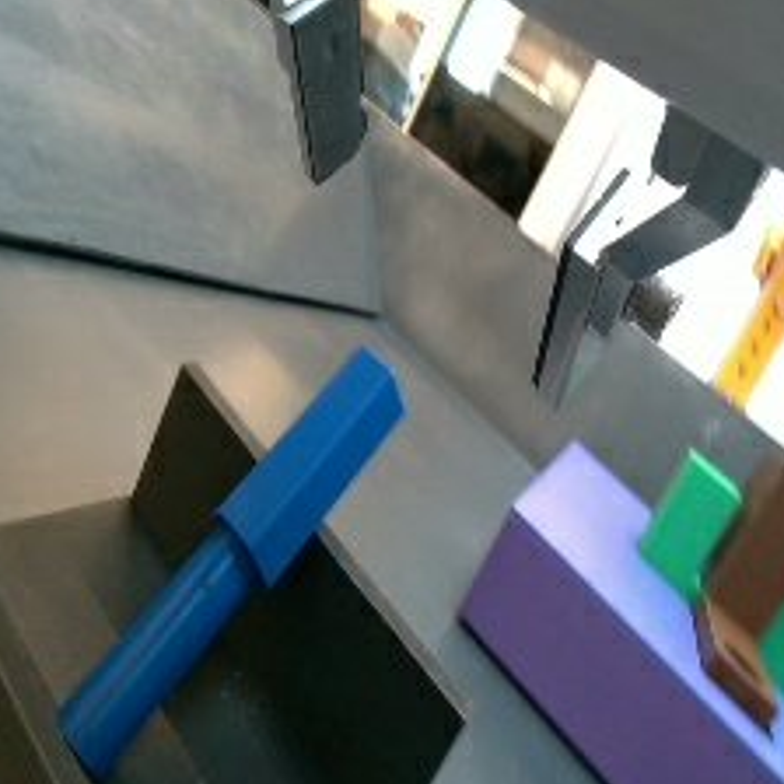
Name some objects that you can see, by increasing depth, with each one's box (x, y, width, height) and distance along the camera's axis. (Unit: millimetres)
- blue plastic hammer: [56, 350, 346, 430]; 131 mm
- brown block: [693, 595, 84, 137]; 249 mm
- green block: [640, 448, 102, 154]; 311 mm

